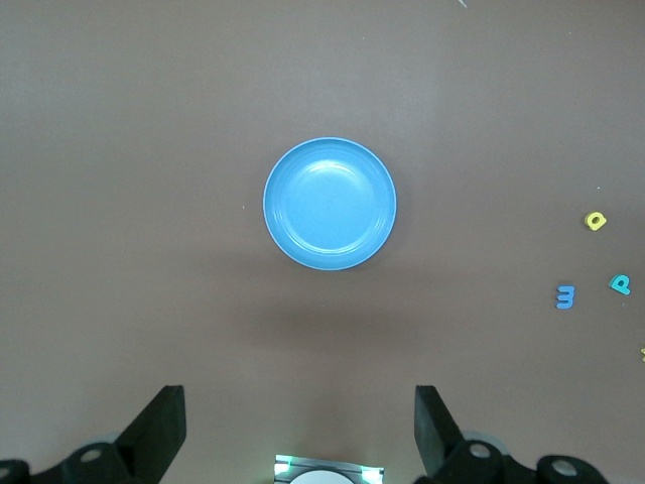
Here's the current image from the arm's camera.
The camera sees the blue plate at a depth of 593 mm.
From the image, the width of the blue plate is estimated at 195 mm.
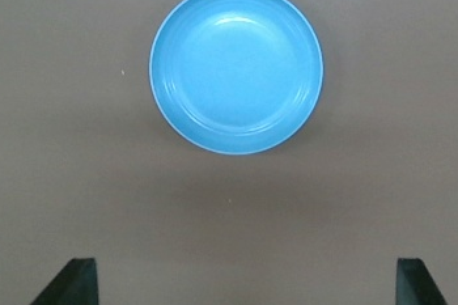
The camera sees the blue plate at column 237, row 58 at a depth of 596 mm.
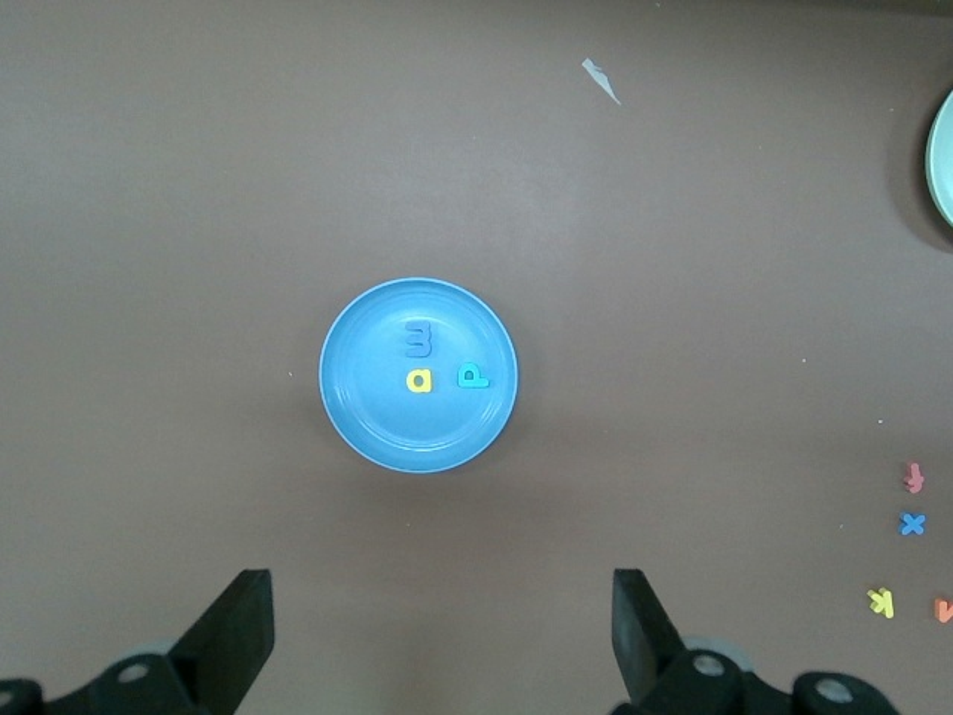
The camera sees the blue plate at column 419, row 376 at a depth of 591 mm.
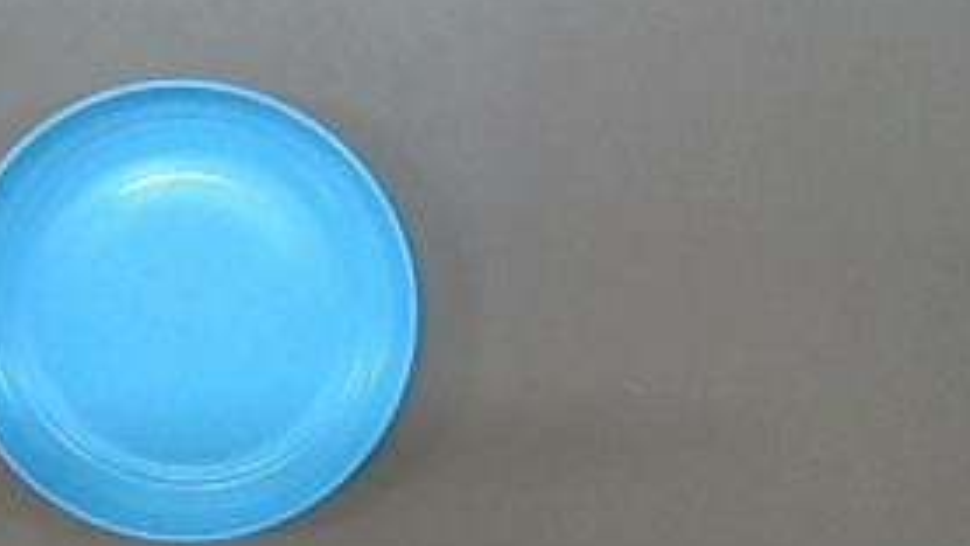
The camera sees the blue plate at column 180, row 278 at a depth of 589 mm.
